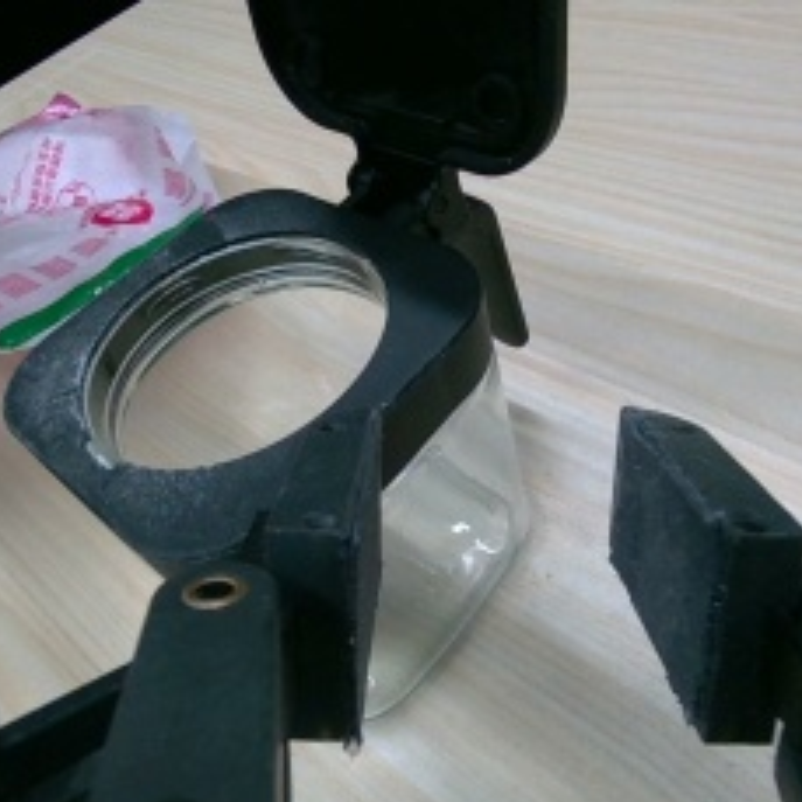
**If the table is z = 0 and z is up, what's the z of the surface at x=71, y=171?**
4.4 centimetres

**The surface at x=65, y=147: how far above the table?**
4.8 centimetres

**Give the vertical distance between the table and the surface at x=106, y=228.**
4.4 centimetres

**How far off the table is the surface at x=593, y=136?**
0.0 centimetres

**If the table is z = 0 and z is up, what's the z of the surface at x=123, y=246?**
4.4 centimetres

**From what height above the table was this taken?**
16.8 centimetres

